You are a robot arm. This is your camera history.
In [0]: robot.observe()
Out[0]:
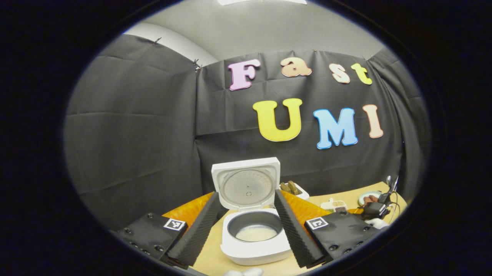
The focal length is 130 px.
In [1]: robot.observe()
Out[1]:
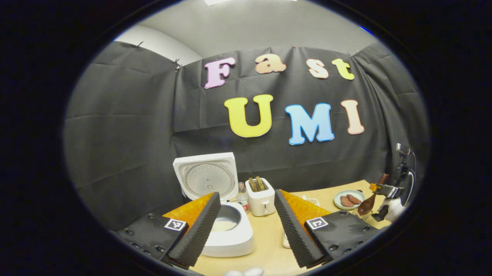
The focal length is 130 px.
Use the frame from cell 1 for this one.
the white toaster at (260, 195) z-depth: 21.3 inches
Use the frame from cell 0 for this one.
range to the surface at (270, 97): 34.9 inches
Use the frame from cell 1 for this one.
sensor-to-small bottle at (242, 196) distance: 23.9 inches
